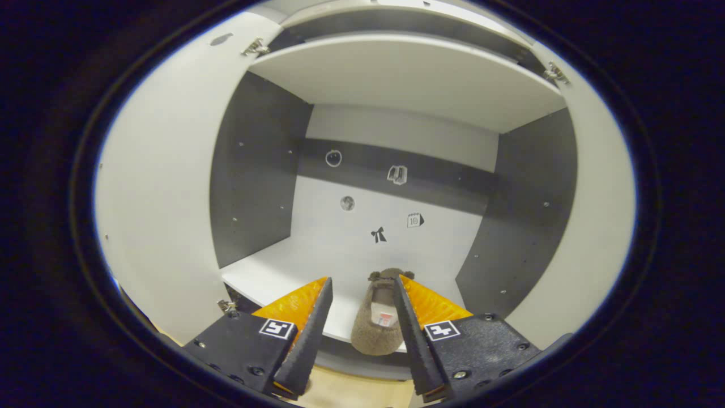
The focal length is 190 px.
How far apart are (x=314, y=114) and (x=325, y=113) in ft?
0.112

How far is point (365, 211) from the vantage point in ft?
1.490

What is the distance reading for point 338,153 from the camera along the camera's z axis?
0.438 m

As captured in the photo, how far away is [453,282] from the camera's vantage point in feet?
1.333

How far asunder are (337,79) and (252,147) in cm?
21.2

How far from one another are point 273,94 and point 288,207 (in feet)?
1.111

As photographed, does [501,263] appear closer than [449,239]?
Yes

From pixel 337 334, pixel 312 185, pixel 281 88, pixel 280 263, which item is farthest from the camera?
pixel 312 185

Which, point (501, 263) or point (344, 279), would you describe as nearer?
point (501, 263)

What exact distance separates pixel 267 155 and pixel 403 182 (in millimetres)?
316

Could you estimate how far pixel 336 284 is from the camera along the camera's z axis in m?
0.354

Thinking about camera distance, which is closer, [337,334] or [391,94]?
[337,334]

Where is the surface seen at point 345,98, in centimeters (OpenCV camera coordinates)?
(-3.9, -28.2, 34.0)

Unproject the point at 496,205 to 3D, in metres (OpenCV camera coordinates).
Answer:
(0.292, -0.007, 0.318)

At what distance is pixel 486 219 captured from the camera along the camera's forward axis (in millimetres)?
351

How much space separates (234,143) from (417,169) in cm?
38.7

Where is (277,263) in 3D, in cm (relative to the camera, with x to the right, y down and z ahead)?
(-19.8, 14.5, 37.0)

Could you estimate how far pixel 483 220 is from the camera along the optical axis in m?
0.368

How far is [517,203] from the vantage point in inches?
9.36

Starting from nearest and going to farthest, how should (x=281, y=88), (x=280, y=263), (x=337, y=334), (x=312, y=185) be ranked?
(x=337, y=334)
(x=281, y=88)
(x=280, y=263)
(x=312, y=185)

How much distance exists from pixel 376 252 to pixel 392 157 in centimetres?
27.6

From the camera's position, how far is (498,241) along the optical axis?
0.277 meters

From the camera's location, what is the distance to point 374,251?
46.8 centimetres
